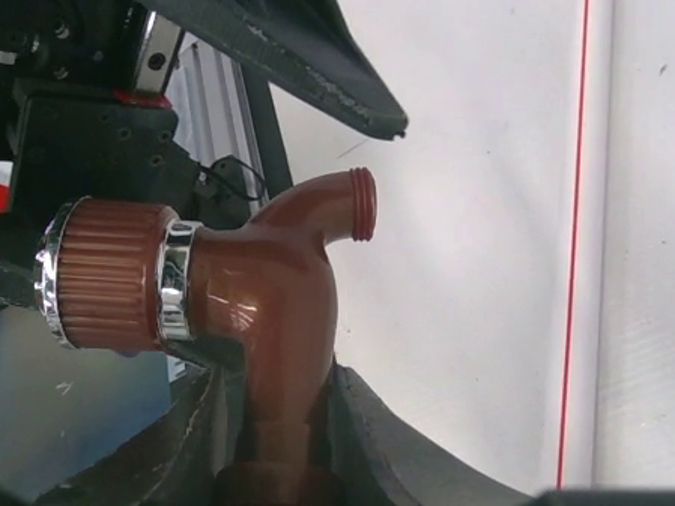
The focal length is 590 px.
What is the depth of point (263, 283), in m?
0.133
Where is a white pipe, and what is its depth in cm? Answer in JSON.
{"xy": [572, 431], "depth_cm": 32.3}
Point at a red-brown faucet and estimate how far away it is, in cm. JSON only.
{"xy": [133, 277], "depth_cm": 13.4}
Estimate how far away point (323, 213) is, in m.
0.152
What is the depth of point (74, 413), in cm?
60.9
